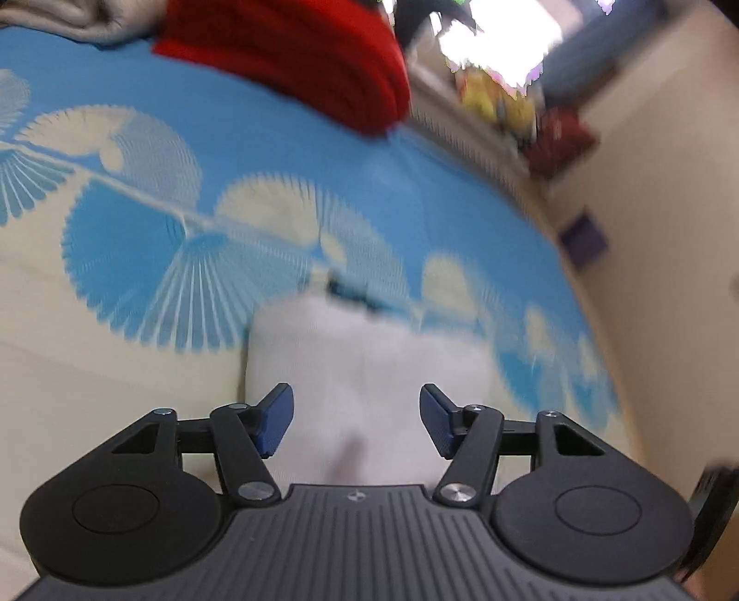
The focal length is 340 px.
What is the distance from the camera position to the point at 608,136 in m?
1.081

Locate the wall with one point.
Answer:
(660, 194)

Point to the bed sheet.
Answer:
(323, 153)

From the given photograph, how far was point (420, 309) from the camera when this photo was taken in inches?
15.95

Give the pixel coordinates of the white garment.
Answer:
(364, 370)

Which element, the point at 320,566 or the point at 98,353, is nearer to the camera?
the point at 320,566

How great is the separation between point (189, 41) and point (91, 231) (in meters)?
0.453

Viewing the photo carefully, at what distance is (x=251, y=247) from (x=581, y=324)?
2.954 feet

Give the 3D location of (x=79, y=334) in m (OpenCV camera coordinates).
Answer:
(-0.193, 0.020, 0.168)

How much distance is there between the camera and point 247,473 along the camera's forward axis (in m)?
0.063

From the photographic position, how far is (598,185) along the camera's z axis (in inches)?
45.97

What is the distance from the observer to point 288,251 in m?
0.335

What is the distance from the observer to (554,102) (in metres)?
1.335

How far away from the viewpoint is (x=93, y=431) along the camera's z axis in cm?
14.8

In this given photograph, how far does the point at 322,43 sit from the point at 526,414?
2.304 ft

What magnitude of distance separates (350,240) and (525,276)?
48.5 cm

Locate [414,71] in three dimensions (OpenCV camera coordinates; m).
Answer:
(0.168, -0.773, 0.911)

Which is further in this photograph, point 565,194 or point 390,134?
point 565,194

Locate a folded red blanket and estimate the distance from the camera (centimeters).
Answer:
[295,55], 48.7 centimeters

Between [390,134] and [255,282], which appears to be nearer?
[255,282]

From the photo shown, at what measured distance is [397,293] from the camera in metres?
0.399
